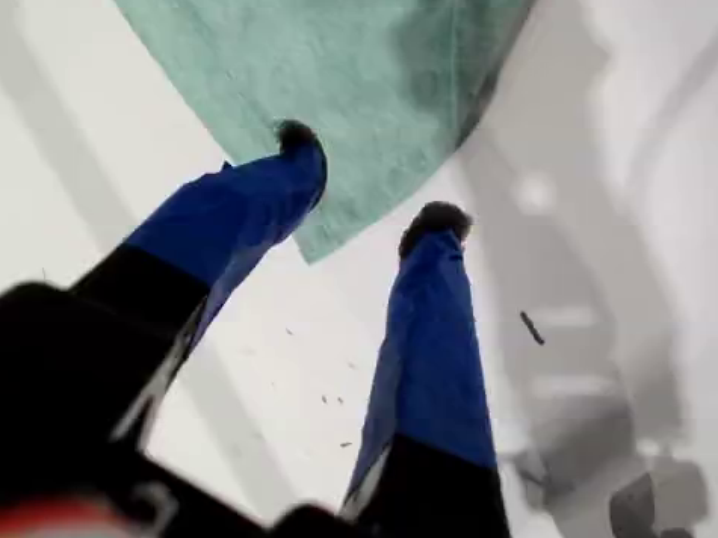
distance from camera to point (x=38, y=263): 39.7 centimetres
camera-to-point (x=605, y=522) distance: 32.0 centimetres
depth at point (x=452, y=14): 25.3 centimetres
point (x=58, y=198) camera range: 37.2 centimetres
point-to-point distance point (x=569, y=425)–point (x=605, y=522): 5.1 centimetres
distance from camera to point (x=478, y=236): 28.8 centimetres
